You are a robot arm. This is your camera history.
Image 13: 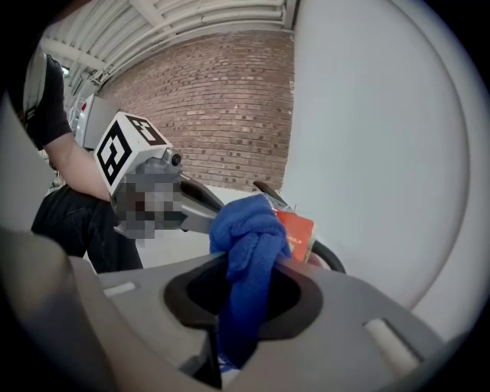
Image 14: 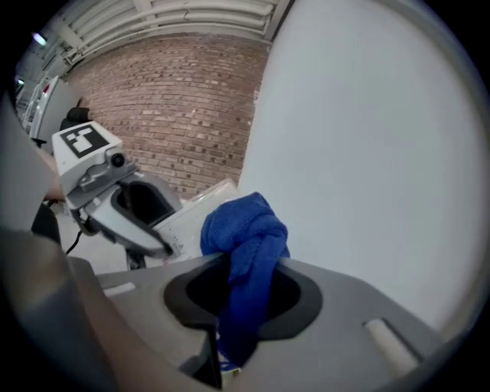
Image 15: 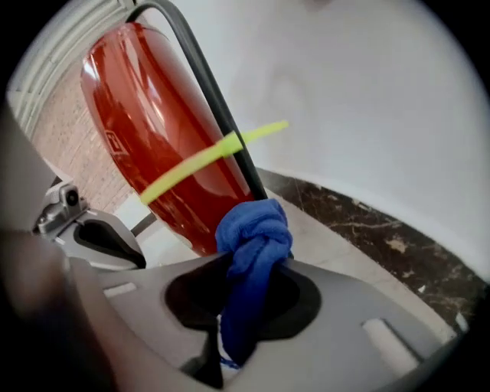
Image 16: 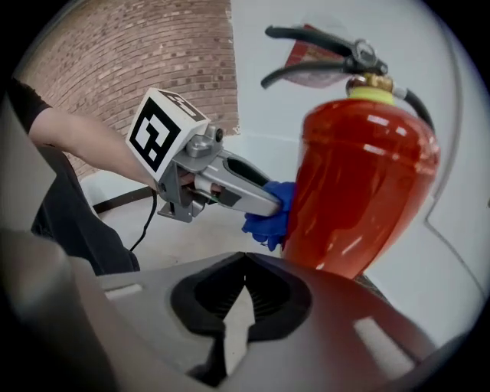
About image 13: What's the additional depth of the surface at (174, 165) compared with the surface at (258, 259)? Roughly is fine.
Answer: 6 centimeters
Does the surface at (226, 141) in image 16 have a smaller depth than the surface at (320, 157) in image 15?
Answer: no
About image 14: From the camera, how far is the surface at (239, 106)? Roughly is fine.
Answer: 89 centimeters
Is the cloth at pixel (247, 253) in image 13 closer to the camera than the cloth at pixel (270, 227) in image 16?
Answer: yes
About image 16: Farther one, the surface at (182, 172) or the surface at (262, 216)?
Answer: the surface at (262, 216)
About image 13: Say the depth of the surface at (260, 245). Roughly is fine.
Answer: 9 centimeters
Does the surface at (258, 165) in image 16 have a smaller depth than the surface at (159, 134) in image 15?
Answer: no
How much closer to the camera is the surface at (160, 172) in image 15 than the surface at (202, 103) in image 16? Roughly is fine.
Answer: 58 centimeters
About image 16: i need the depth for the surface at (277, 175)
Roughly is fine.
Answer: 52 centimeters
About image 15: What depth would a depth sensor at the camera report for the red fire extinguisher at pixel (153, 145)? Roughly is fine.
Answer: 7 centimeters
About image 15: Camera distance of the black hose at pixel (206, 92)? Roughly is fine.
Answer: 8 centimeters
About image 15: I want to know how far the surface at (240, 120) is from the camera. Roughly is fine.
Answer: 30 centimeters
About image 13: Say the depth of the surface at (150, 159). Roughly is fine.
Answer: 11 centimeters
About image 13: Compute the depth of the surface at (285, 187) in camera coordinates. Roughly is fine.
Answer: 94 centimeters
